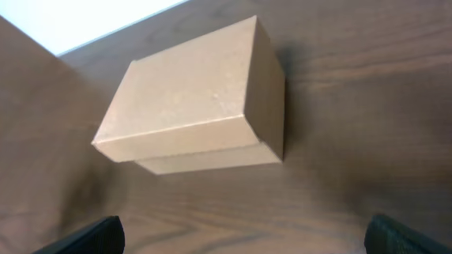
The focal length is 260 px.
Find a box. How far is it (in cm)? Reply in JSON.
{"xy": [193, 119], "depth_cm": 23.1}
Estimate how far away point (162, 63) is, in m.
0.304
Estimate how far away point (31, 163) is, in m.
0.575
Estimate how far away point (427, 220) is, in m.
0.204
